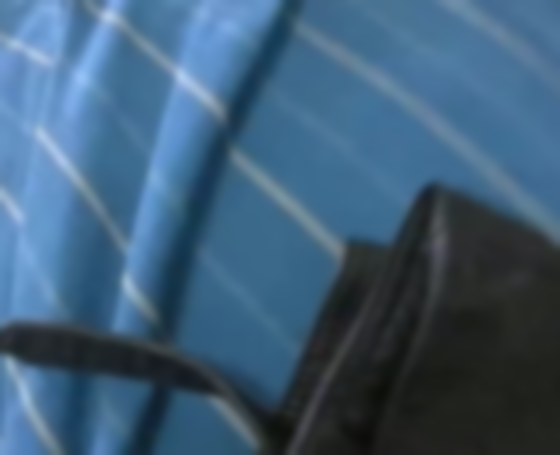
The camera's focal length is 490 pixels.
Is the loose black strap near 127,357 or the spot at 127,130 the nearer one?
loose black strap near 127,357

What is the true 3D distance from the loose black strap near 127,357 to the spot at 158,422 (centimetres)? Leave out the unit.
2.5

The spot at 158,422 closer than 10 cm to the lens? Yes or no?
No.

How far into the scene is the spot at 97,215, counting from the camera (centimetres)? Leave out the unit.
18.5

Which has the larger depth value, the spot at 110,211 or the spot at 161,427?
spot at 110,211

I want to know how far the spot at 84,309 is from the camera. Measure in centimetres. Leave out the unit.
17.3

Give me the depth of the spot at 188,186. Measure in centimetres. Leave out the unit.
18.1

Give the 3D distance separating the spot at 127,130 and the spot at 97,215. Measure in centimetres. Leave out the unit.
4.0

